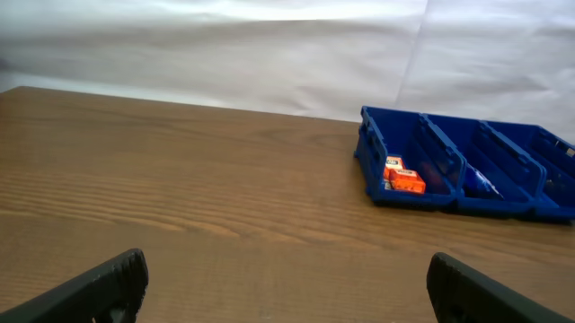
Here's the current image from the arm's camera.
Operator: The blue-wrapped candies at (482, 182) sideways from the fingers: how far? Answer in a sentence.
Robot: Measured left/right from the fingertips, the blue-wrapped candies at (482, 182) sits 26.2 centimetres to the right.
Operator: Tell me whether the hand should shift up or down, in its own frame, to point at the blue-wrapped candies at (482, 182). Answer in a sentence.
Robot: For pointing at the blue-wrapped candies at (482, 182), the required vertical shift in gripper coordinates is down.
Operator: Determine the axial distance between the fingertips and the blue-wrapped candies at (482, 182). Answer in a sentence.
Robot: The fingertips would come level with the blue-wrapped candies at (482, 182) after a forward move of 29.3 centimetres.
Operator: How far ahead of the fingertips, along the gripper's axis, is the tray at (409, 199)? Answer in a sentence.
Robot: The gripper's remaining advance to be level with the tray at (409, 199) is 24.7 centimetres.
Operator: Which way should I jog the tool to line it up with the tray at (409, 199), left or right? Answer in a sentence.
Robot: Aligning the TCP with the tray at (409, 199) requires a shift to the right.
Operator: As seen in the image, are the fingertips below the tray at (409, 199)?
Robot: Yes.
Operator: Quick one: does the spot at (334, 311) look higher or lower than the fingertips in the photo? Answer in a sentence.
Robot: In the photo, the spot at (334, 311) appears lower than the fingertips.
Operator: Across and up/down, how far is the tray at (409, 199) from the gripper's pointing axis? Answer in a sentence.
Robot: To center the tray at (409, 199) on the tool axis, the gripper moves 14.6 centimetres to the right and 13.3 centimetres down.
